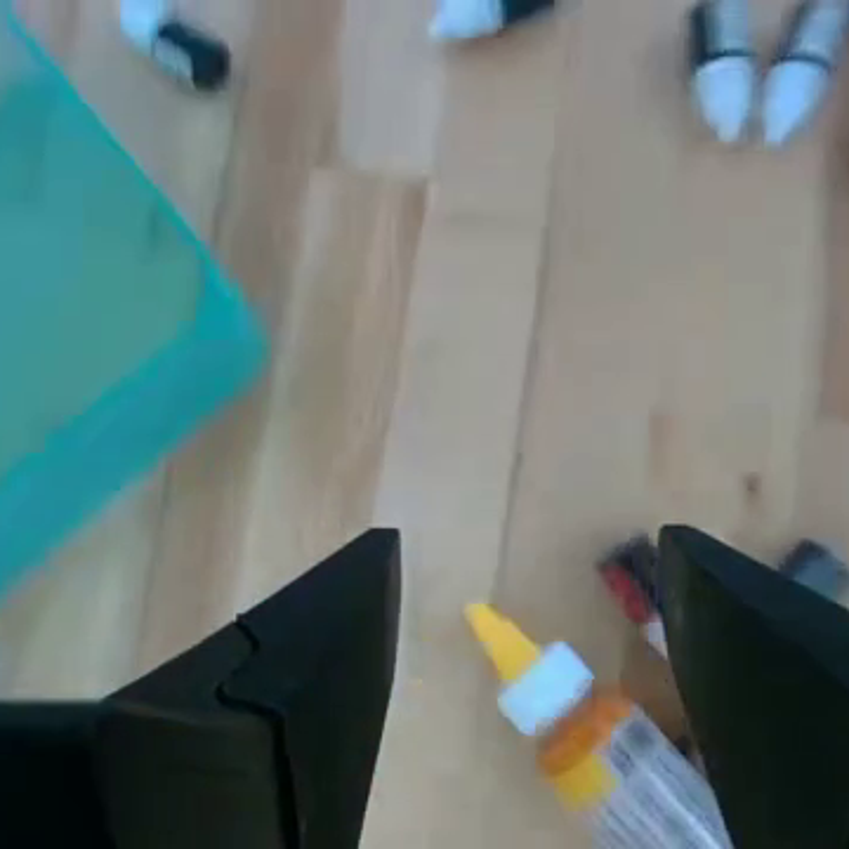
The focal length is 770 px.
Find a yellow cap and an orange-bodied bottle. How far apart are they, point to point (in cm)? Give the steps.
Yellow cap: at (510, 647), depth ≈ 22.6 cm
Orange-bodied bottle: at (614, 767), depth ≈ 20.7 cm
Gap in the image plane ≈ 3.9 cm
Depth gap = 22.6 - 20.7 = 1.9 cm
Straight-line distance = √(gap in the image plane² + depth gap²) = √(3.9² + 1.9²) = 4.3 cm
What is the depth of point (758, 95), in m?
0.264
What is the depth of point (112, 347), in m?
0.280
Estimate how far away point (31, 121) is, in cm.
29.9
